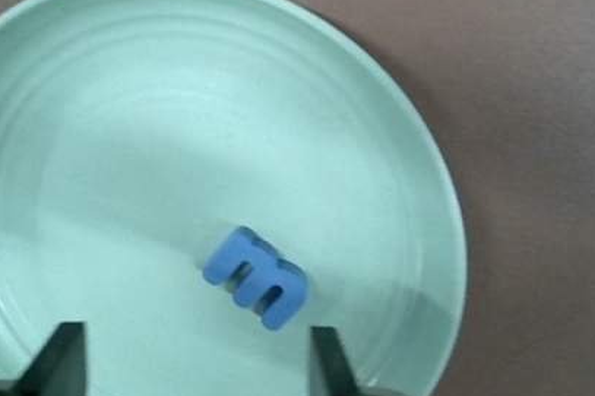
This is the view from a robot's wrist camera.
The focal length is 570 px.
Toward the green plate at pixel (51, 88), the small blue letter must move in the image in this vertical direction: up.
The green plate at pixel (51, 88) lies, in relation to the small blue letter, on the left side of it in the image.
